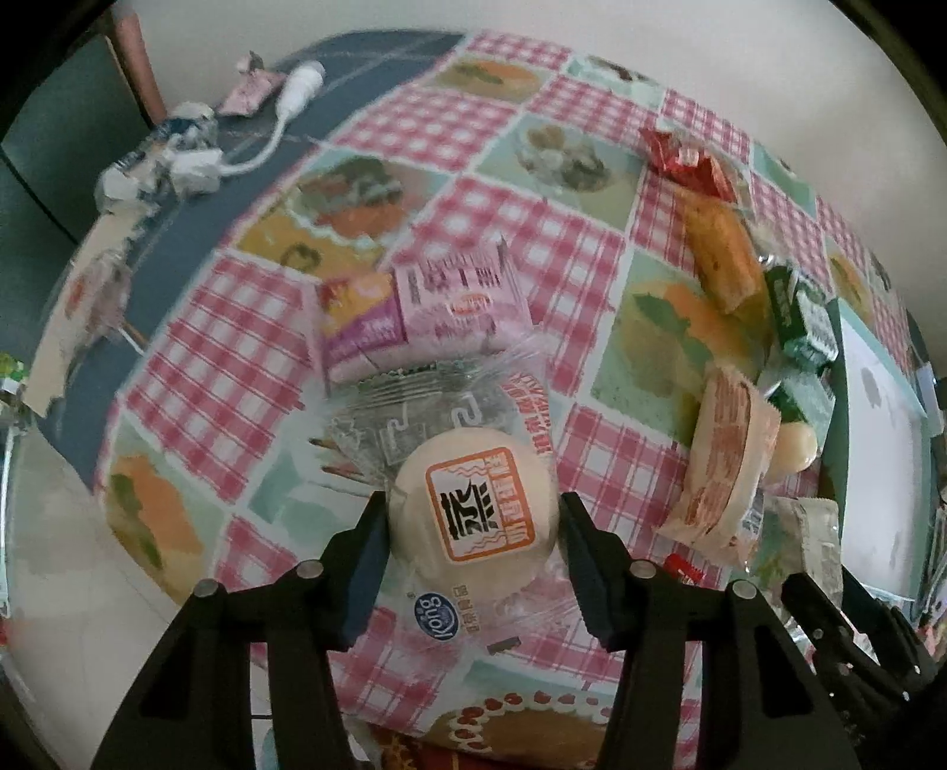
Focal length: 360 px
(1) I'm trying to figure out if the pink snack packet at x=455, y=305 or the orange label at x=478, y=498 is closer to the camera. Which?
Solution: The orange label is in front.
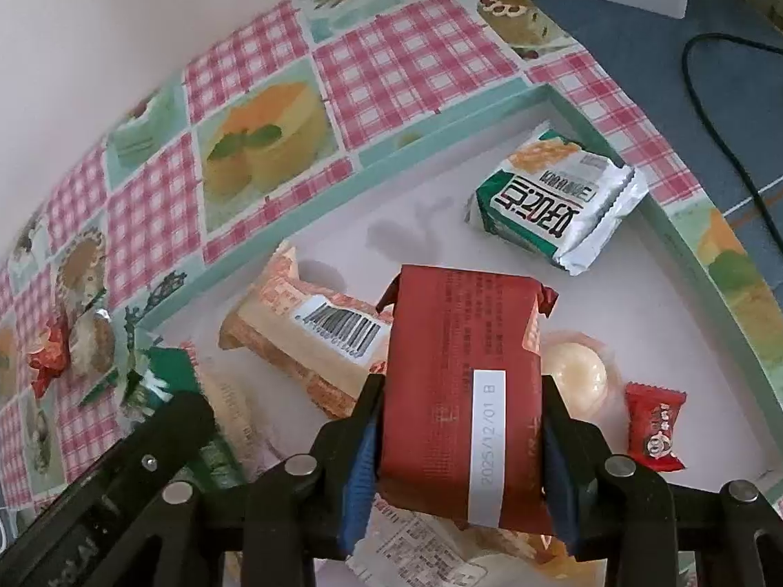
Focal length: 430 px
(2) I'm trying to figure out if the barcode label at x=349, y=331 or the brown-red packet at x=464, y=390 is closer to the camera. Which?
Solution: The brown-red packet is in front.
